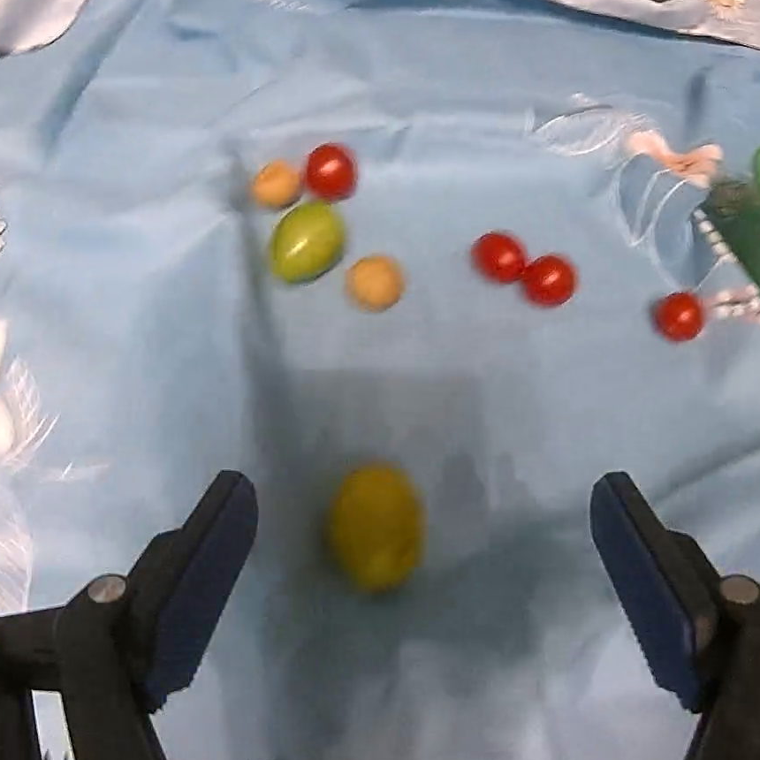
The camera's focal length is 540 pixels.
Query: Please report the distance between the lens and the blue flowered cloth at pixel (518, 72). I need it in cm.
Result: 43.9cm.
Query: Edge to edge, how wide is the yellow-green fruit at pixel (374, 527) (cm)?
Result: 3.5cm.
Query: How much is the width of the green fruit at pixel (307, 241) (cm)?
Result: 3.7cm.
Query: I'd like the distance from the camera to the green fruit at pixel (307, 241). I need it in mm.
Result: 249mm.
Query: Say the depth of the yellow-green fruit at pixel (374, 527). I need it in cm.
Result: 17.3cm.
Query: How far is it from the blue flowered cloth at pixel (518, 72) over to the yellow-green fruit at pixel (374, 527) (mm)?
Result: 413mm.
